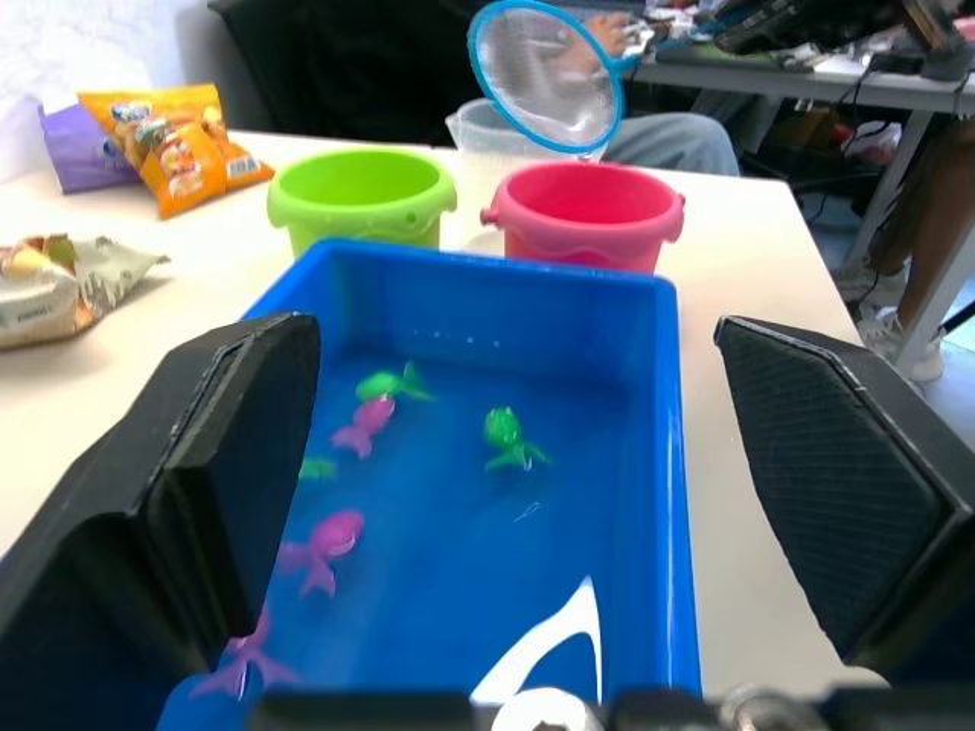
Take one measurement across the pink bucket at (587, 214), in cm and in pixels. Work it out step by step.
Actual span ≈ 11.2 cm
Edges: (492, 203), (681, 225)
Span in the image = √((681 − 492)² + (225 − 203)²) = 190 px
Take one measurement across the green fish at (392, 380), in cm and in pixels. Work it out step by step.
Actual span ≈ 3.3 cm
Edges: (361, 382), (420, 380)
Span in the image = √((420 − 361)² + (382 − 380)²) = 59 px
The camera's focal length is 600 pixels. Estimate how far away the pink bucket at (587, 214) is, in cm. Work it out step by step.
Distance from the camera = focal length × actual span ÷ span in the image = 600 × 11.2 ÷ 190 = 35.4 cm
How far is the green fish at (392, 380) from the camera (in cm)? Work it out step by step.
Distance from the camera = focal length × actual span ÷ span in the image = 600 × 3.3 ÷ 59 = 33.6 cm
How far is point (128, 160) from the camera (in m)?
0.568
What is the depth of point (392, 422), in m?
0.311
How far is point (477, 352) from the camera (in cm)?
34.4
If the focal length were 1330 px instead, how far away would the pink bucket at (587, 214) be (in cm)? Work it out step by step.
Distance from the camera = focal length × actual span ÷ span in the image = 1330 × 11.2 ÷ 190 = 78.4 cm
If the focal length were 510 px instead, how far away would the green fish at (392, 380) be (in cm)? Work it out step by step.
Distance from the camera = focal length × actual span ÷ span in the image = 510 × 3.3 ÷ 59 = 28.5 cm
